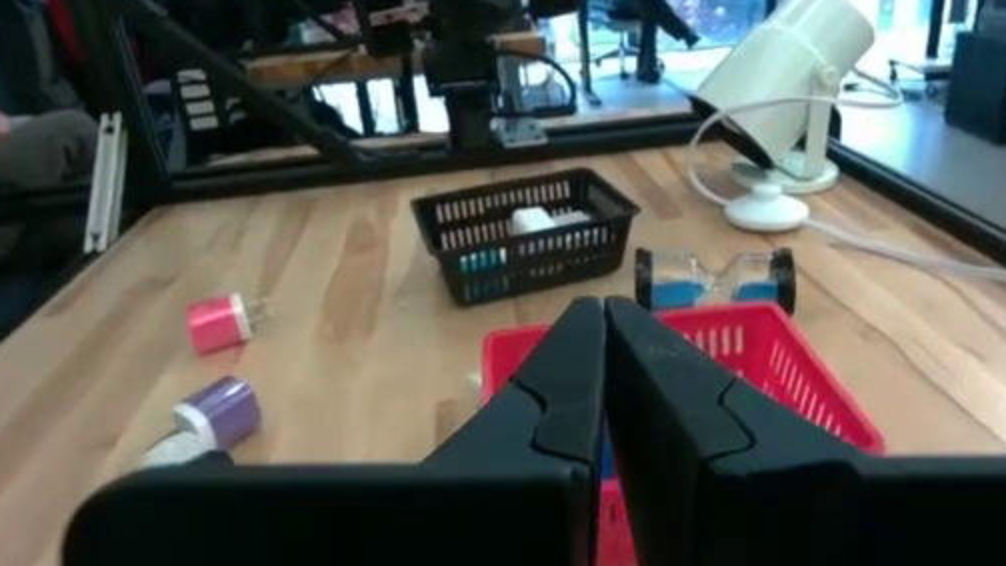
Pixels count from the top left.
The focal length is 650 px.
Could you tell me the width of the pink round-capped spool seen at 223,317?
Around 0.034 meters.
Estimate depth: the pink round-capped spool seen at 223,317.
Around 0.434 meters.
